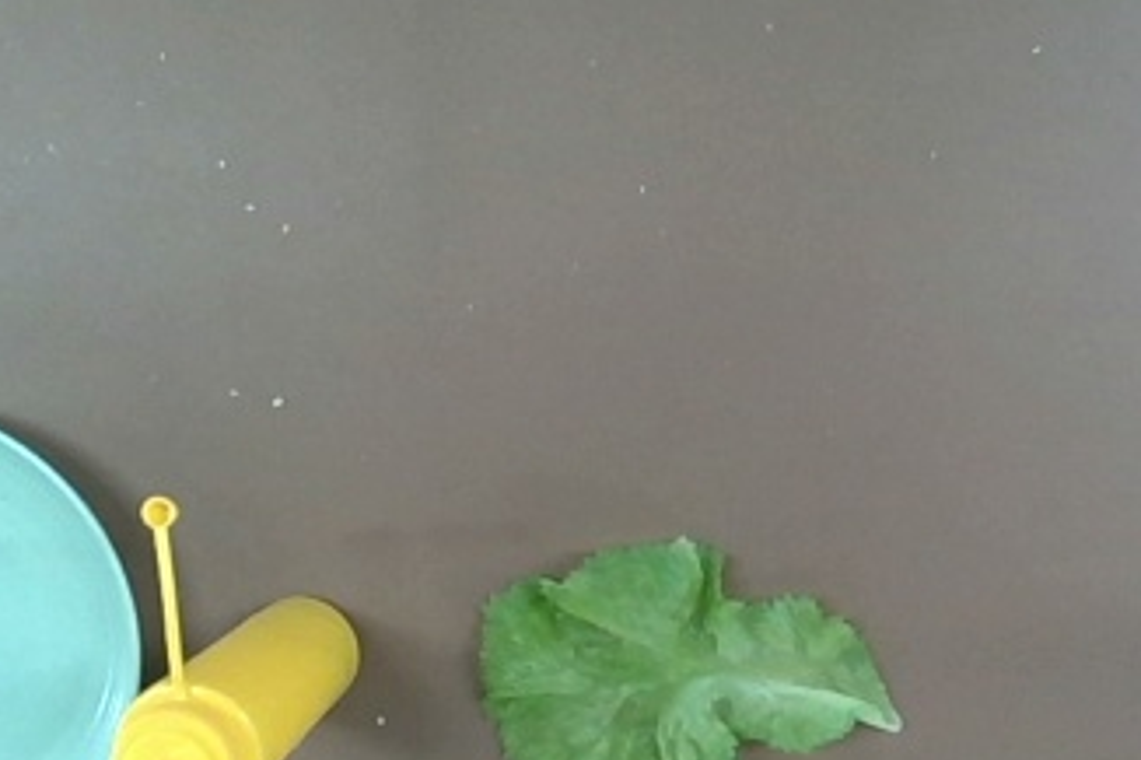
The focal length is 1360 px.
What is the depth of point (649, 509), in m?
0.548
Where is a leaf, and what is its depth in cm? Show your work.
Position in the image: (659, 681)
Edges: (501, 741), (825, 608)
Span in the image = √((825 - 501)² + (741 - 608)²) = 350 px
Physical span ≈ 14.3 cm
Depth = focal length · physical span / span in the image = 1360 · 14.3 / 350 = 55.6 cm
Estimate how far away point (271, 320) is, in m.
0.539
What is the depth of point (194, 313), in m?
0.540
